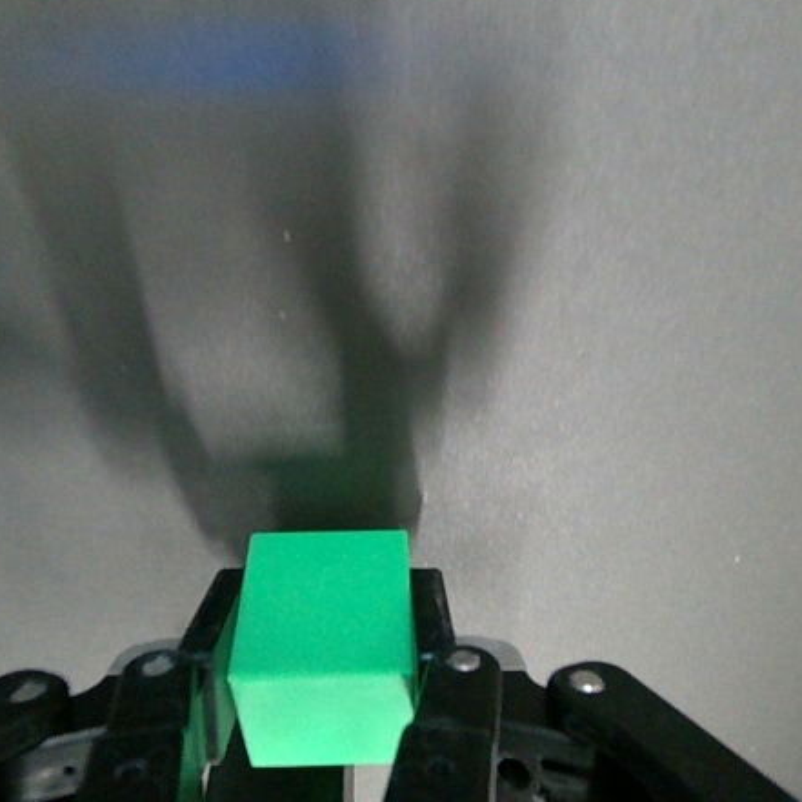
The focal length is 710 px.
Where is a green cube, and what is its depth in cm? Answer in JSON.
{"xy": [324, 650], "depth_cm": 12.8}
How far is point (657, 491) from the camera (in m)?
0.162
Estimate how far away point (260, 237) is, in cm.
12.6
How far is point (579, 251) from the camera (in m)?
0.129
